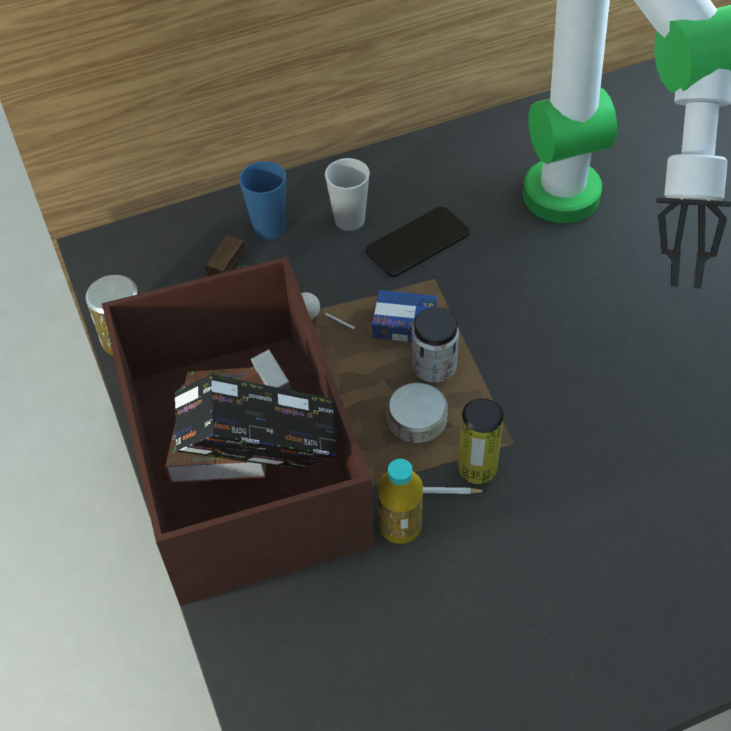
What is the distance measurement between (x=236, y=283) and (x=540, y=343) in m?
0.46

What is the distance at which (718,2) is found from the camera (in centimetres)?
215.2

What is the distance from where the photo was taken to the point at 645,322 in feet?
5.44

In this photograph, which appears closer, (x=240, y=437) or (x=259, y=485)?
(x=240, y=437)

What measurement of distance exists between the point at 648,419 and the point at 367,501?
457 millimetres

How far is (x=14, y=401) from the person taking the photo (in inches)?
93.85

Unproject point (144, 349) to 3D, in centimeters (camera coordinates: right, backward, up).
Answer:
(-31.6, -157.1, 2.2)

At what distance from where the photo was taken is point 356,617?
4.536 feet

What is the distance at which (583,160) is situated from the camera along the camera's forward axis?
1.72 m

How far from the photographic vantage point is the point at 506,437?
153.8 centimetres

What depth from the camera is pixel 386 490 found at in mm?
1367

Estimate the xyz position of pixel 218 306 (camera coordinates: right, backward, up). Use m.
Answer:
(-0.207, -1.549, 0.083)

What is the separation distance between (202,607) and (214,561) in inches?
3.70

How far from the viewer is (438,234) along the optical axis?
1768 millimetres

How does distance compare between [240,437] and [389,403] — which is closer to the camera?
[240,437]

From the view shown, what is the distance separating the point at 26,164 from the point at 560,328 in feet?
2.96

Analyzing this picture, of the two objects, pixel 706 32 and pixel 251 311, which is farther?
pixel 251 311
